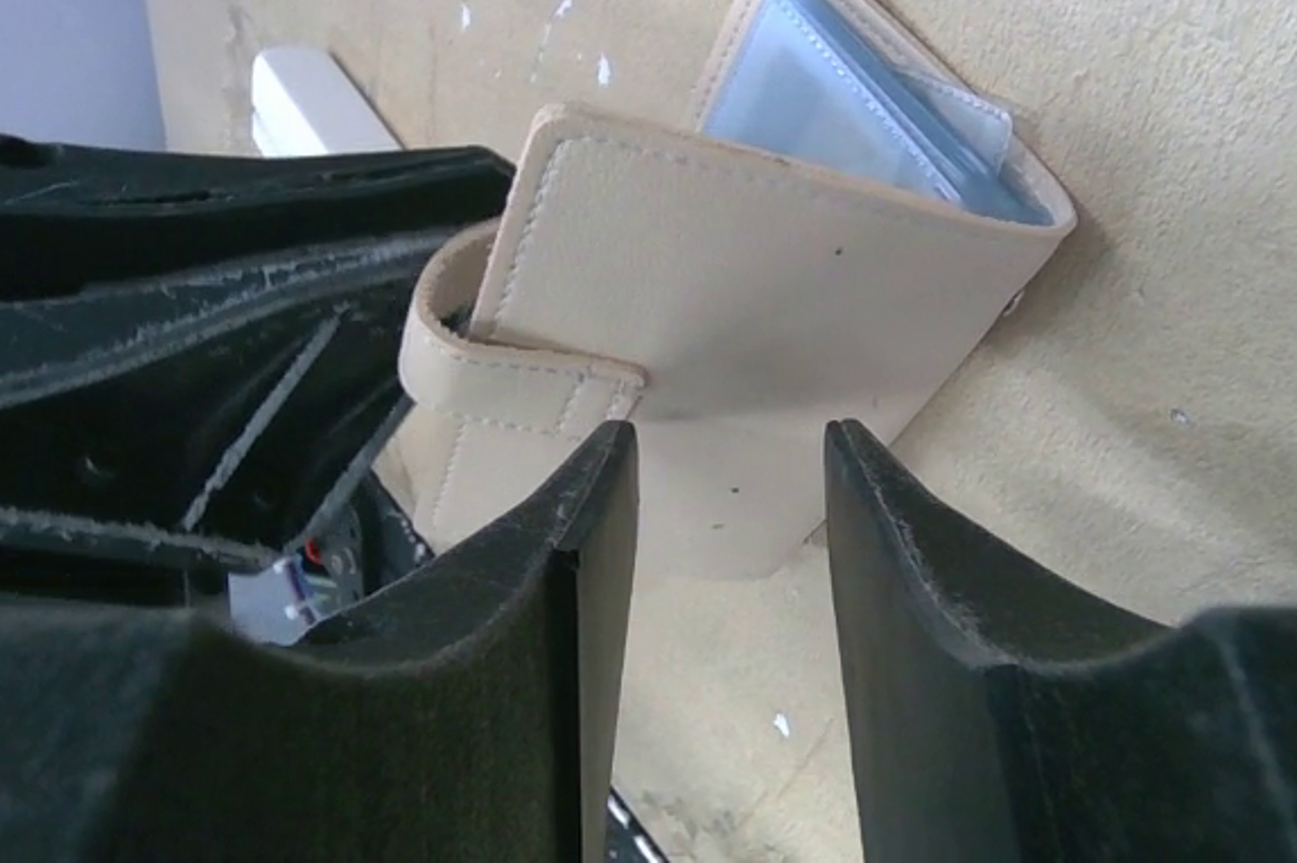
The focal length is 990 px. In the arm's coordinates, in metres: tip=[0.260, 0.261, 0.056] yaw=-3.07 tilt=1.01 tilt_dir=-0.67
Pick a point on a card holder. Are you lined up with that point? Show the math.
Card holder: at (717, 292)
Spot straight below the gripper: (769, 424)
Error right in the image ≈ 0.005 m (measured in the arm's xy plane; from this camera angle, the point appears left of the landing spot)
Error up in the image ≈ 0.025 m
Image right, in the arm's axes = (cos(yaw), sin(yaw)) = (cos(-3.07), sin(-3.07)) = (-0.997, -0.072)
Image up, in the arm's axes = (-sin(yaw), cos(yaw)) = (0.072, -0.997)
Move = error right × image right + error up × image up = 0.005 × (-0.997, -0.072) + 0.025 × (0.072, -0.997) = (-0.003, -0.025) m
Goal = tip + move = (0.260, 0.261) + (-0.003, -0.025) = (0.257, 0.236) m
Distance to move = √((-0.003)² + (-0.025)²) = 0.025 m
Lined up (within 0.02 m)? 0.025 ≥ 0.02, so no
